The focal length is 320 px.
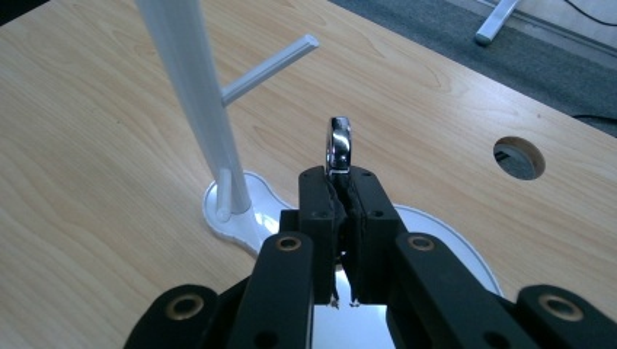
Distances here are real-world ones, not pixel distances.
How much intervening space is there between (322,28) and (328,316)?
0.320 meters

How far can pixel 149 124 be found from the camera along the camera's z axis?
306 mm

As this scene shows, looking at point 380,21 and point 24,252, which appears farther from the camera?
point 380,21

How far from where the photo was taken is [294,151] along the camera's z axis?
0.299 meters

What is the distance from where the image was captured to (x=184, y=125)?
30.7cm

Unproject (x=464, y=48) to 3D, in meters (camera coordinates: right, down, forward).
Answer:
(0.674, -0.539, 1.349)

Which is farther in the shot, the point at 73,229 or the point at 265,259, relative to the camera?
the point at 73,229

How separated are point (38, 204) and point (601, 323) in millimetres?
348

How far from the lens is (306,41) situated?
13.2cm

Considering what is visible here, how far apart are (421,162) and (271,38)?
222mm

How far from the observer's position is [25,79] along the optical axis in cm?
32.5

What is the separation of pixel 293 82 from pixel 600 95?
1520 mm

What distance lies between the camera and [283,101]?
32.7 cm

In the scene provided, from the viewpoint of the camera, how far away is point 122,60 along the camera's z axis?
34.3cm

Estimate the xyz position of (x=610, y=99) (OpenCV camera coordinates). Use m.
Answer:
(1.205, -0.297, 1.254)

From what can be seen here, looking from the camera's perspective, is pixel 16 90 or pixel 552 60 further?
pixel 552 60

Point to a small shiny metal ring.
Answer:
(338, 147)

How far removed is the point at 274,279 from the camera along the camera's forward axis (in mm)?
61
